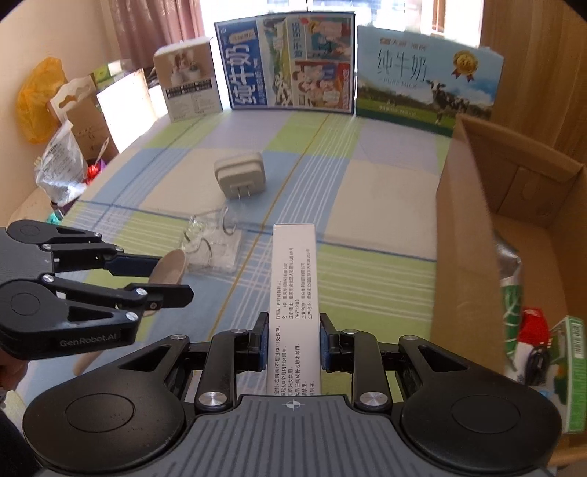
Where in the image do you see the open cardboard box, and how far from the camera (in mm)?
[472, 228], 175 mm

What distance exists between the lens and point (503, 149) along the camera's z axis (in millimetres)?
240

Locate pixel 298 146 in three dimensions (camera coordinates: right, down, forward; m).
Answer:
(0.012, -0.178, 0.430)

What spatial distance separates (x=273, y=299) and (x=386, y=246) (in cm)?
21.1

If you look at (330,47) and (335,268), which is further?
(330,47)

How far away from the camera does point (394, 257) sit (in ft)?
0.923

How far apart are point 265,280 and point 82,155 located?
1.202 m

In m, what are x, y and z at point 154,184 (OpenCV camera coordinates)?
(-0.230, -0.117, 0.407)

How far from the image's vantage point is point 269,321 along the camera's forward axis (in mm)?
111

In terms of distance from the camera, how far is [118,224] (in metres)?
0.356

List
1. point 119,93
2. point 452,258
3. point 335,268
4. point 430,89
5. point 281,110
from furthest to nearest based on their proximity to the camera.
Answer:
point 119,93 > point 281,110 > point 430,89 > point 335,268 > point 452,258

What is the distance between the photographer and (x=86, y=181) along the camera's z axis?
2.924 feet

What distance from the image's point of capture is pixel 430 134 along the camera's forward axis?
0.444 m

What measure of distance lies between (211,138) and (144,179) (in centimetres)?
15.2

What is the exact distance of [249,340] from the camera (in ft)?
0.316

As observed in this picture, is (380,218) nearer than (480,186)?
No

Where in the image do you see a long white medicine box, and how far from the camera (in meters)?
(293, 279), 0.120 meters

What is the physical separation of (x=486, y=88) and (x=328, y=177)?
35.4 centimetres

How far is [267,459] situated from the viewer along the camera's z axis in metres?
0.039
